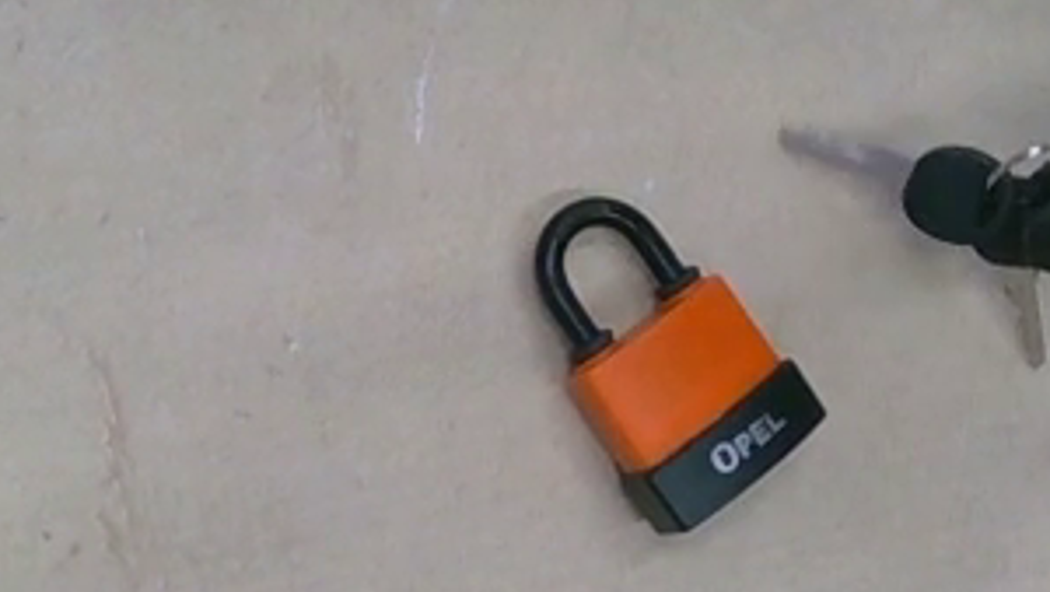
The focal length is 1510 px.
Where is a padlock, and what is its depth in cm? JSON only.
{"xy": [694, 401], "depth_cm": 32.7}
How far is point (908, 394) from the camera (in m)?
0.370
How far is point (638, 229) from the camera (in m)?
0.338
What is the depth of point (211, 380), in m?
0.316
